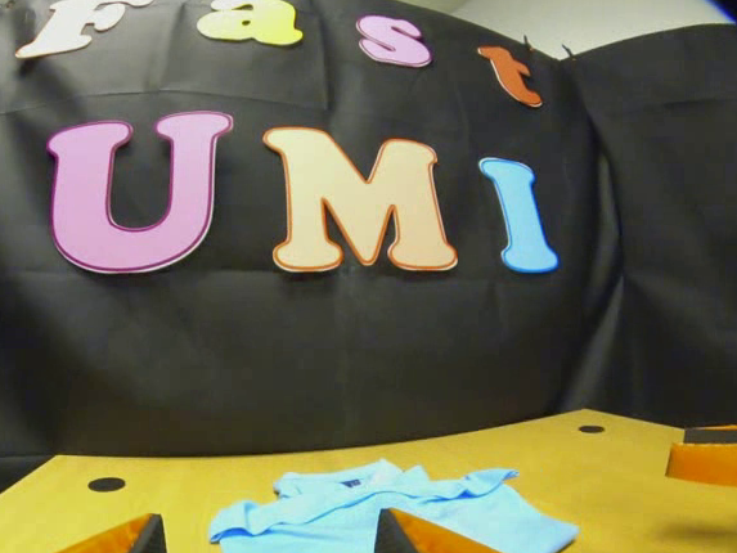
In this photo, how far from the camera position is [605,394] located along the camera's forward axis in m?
0.809

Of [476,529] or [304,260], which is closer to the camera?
[476,529]

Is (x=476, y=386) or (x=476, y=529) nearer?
(x=476, y=529)

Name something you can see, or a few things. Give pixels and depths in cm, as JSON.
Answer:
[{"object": "folded polo shirt", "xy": [324, 531], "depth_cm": 31.9}]

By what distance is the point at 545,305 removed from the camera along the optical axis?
80.4 centimetres

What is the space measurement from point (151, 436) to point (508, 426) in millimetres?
658

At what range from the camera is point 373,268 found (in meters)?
0.685

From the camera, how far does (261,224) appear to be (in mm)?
630

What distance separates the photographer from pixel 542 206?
2.780 feet

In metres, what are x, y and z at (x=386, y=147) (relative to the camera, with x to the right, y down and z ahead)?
(0.044, -0.277, 0.745)

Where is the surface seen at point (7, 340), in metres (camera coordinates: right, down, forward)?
(-0.547, 0.085, 0.444)

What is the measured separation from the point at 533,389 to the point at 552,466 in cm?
28.0

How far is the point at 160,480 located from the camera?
0.426 meters

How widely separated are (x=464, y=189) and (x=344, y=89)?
320 mm

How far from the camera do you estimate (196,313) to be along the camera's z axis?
0.569 metres

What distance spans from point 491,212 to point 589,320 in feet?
1.162

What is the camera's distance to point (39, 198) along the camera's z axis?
500 millimetres

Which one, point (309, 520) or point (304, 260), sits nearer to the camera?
point (309, 520)
